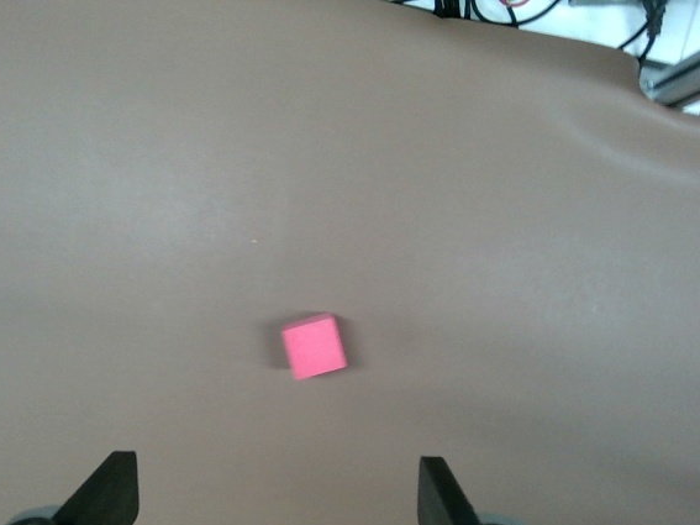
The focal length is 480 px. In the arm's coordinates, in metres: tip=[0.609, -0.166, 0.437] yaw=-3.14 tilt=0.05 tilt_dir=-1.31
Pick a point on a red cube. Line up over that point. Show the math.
Red cube: pixel (314, 347)
Where the gripper would land: (305, 344)
Error right in the image ≈ 0.010 m
Error up in the image ≈ -0.004 m
Image right, in the arm's axes = (cos(yaw), sin(yaw)) = (cos(-3.14), sin(-3.14)) = (-1.000, -0.002)
Image up, in the arm's axes = (-sin(yaw), cos(yaw)) = (0.002, -1.000)
Move = error right × image right + error up × image up = 0.010 × (-1.000, -0.002) + (-0.004) × (0.002, -1.000) = (-0.010, 0.004) m
Goal = tip + move = (0.609, -0.166) + (-0.010, 0.004) = (0.599, -0.162) m
Distance to move = √((-0.010)² + 0.004²) = 0.011 m
Lined up before moving (within 0.02 m)? 0.011 < 0.02, so yes
